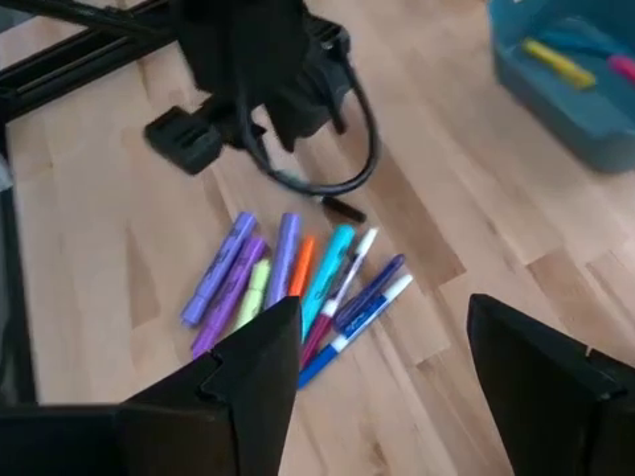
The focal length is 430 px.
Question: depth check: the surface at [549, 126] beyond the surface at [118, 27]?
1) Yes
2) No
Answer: 2) No

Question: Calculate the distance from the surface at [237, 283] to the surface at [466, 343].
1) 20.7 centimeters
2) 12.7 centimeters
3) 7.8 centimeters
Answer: 1) 20.7 centimeters

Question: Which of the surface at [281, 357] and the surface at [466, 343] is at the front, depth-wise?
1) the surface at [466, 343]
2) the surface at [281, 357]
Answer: 2) the surface at [281, 357]

